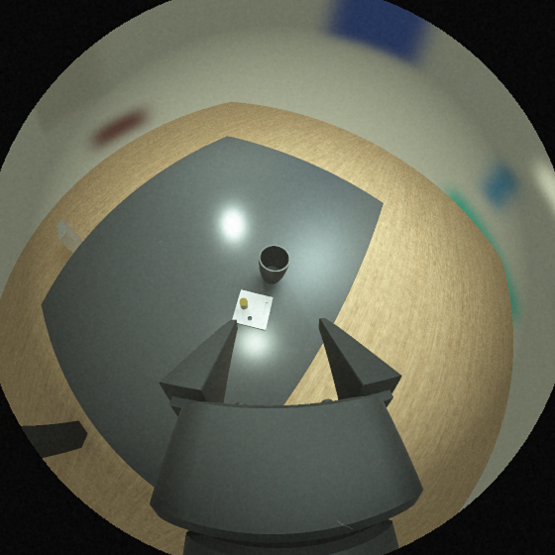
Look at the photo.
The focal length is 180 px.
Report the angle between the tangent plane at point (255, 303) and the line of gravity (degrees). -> 90°
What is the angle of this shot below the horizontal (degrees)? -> 64°
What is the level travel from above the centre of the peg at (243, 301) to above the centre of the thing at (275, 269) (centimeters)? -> 11.8 centimeters
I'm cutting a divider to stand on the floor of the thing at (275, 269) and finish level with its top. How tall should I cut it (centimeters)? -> 8.8 centimeters
